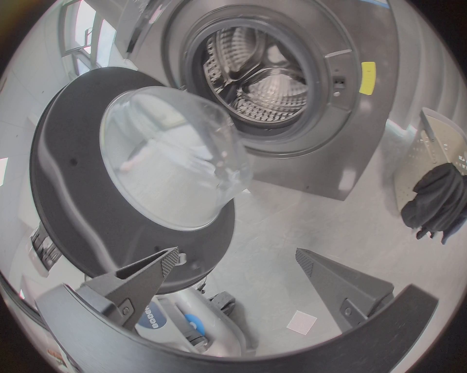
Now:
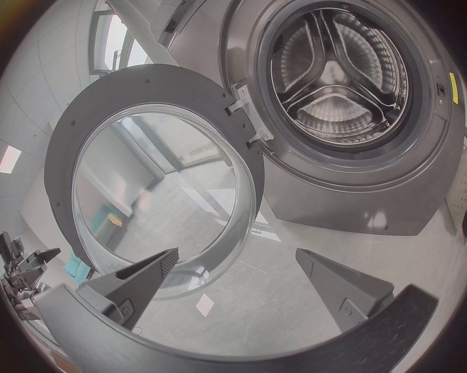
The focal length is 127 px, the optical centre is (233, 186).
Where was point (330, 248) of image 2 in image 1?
[268, 197]
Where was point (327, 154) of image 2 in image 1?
[248, 130]
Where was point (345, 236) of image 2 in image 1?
[281, 190]
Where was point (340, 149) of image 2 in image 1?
[260, 126]
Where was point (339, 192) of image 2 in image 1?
[260, 156]
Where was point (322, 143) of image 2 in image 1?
[247, 121]
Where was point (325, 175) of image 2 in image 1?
[247, 144]
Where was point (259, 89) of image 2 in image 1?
[192, 92]
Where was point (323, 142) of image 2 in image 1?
[249, 120]
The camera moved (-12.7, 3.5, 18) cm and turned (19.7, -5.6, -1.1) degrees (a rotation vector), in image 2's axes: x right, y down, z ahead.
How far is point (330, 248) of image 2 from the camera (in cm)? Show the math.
Same point in image 1: (268, 197)
Lens distortion: too large to triangulate
Depth by eye ~ 36.3 cm
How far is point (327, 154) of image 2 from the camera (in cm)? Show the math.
Same point in image 1: (248, 130)
Lens distortion: too large to triangulate
Depth by eye ~ 24.8 cm
